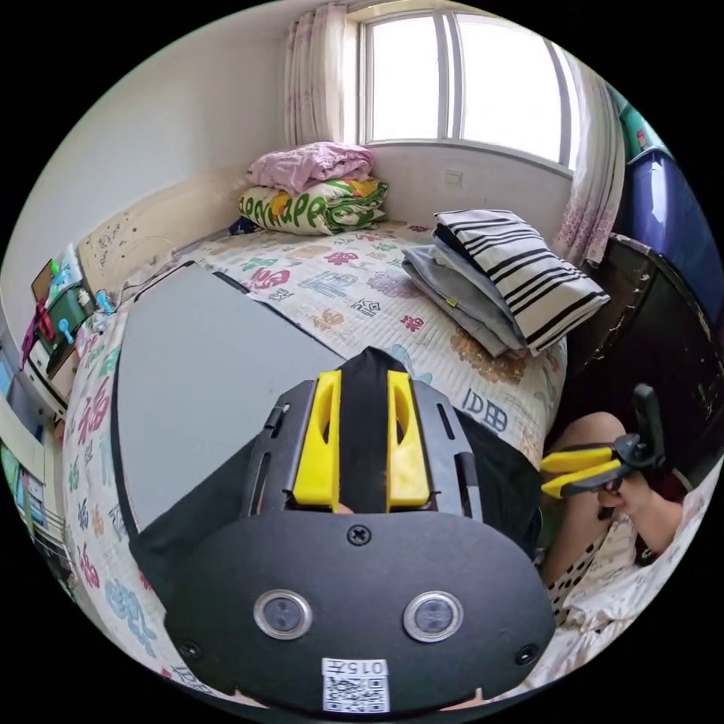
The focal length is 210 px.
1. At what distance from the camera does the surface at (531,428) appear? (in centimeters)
36.3 centimeters
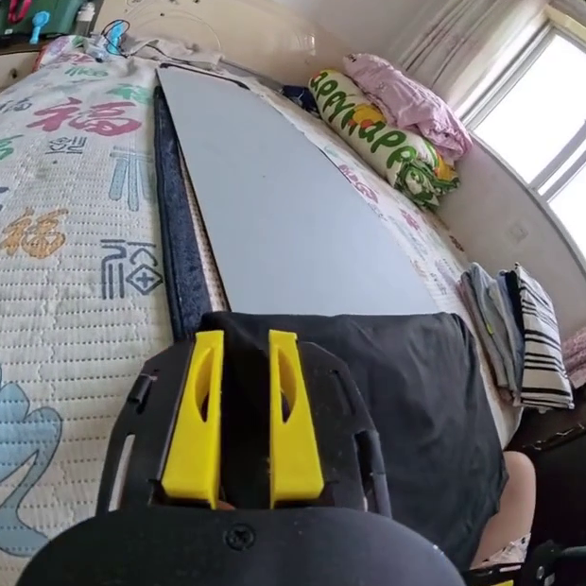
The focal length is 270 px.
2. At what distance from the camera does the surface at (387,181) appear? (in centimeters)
159.0 centimeters
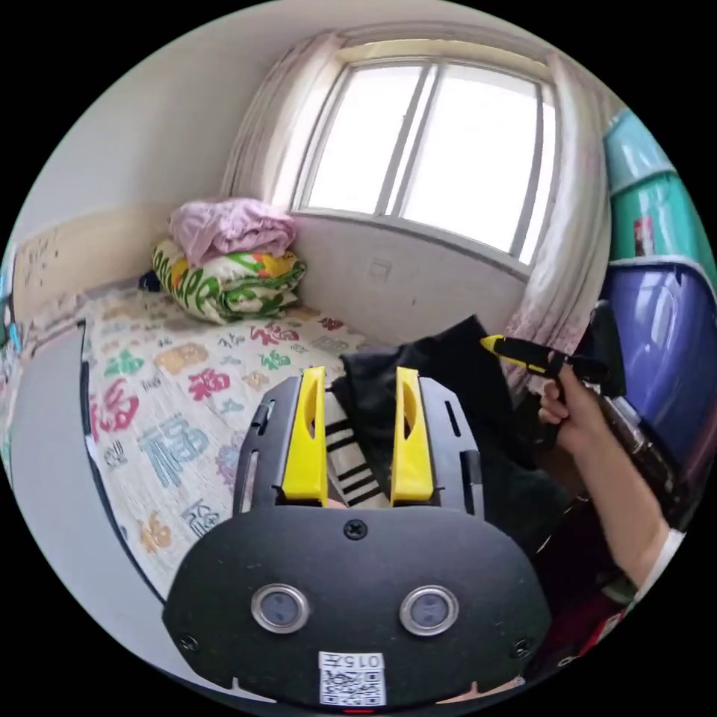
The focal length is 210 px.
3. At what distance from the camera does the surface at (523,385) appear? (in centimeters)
73.8 centimeters
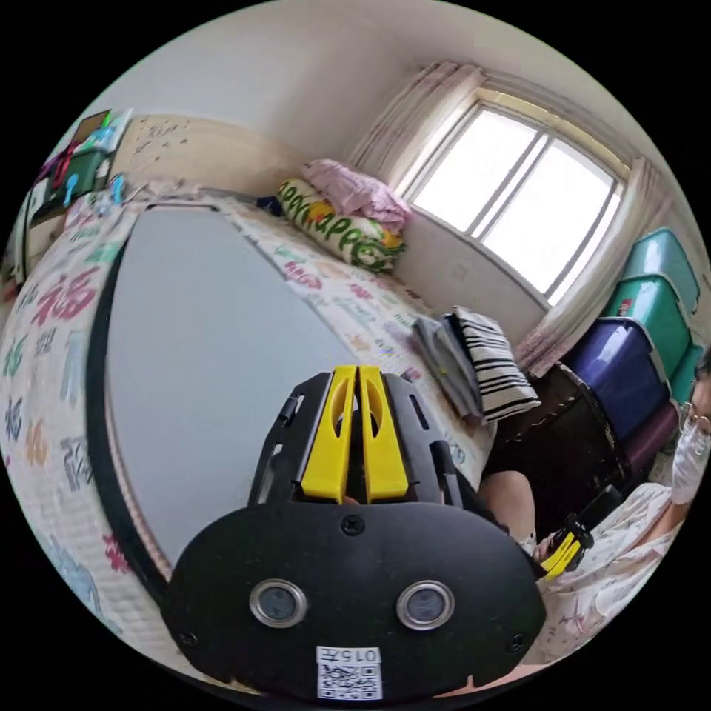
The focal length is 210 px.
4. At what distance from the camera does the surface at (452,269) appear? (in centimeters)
158.5 centimeters
